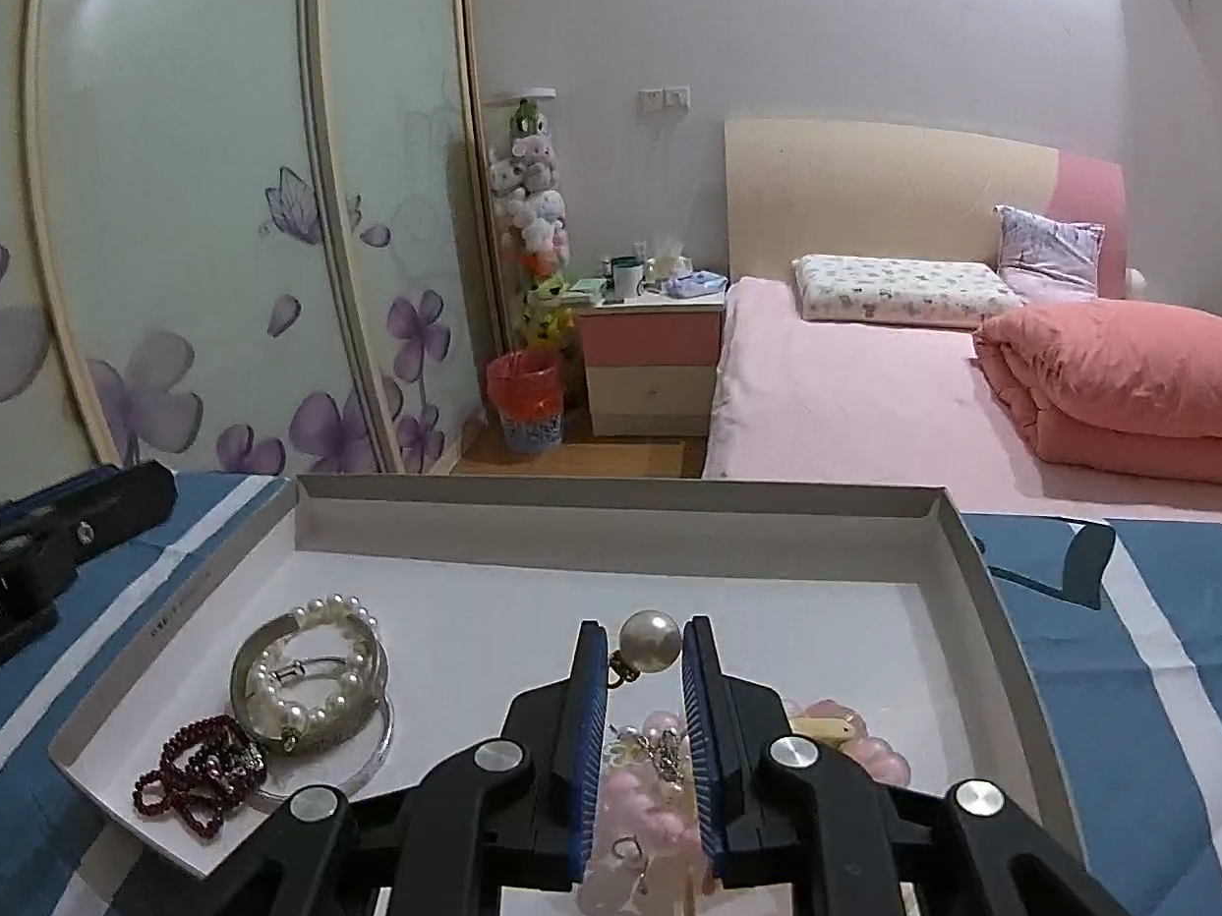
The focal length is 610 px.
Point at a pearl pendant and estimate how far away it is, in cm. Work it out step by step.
Pixel: (650, 642)
Endpoints: (629, 616), (651, 673)
Size in pixels = sqrt((651 - 629)**2 + (673 - 616)**2) = 61 px
Real size ~ 1.3 cm
Distance from the camera = focal length * real size / size in pixels = 610 * 1.3 / 61 = 13.0 cm
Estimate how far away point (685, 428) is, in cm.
192.9
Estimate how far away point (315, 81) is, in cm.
104.7
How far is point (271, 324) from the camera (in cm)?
111.3
